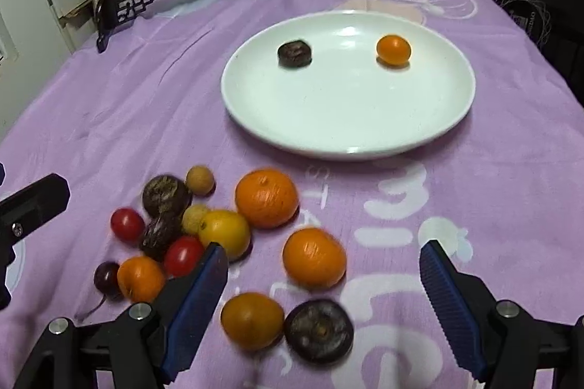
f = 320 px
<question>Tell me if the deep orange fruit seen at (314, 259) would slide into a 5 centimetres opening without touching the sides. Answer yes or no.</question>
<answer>yes</answer>
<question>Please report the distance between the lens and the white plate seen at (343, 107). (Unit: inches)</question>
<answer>~12.0 inches</answer>
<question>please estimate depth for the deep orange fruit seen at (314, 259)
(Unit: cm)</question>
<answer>~17.8 centimetres</answer>
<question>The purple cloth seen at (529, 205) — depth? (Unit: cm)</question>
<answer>~22.0 centimetres</answer>
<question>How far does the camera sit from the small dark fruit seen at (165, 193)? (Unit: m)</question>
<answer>~0.226 metres</answer>
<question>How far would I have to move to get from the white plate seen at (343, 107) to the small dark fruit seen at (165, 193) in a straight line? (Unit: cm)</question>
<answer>~18.0 centimetres</answer>
